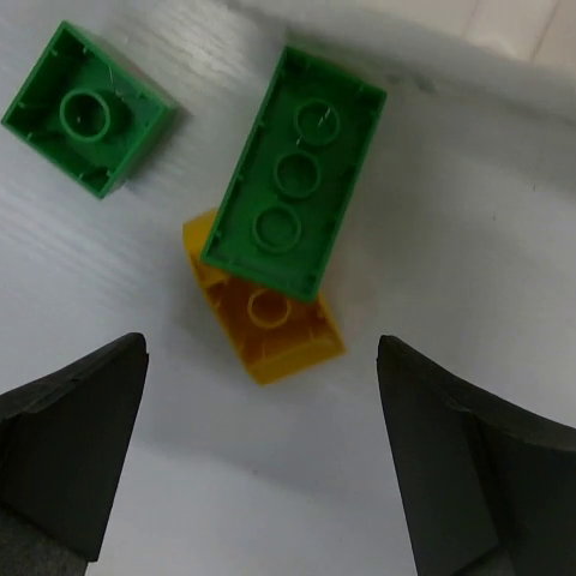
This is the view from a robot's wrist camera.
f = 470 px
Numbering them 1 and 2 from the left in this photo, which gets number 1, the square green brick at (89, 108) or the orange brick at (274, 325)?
the square green brick
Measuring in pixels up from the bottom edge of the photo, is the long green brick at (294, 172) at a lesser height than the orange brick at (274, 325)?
no
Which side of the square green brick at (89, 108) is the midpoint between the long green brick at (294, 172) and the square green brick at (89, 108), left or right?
right
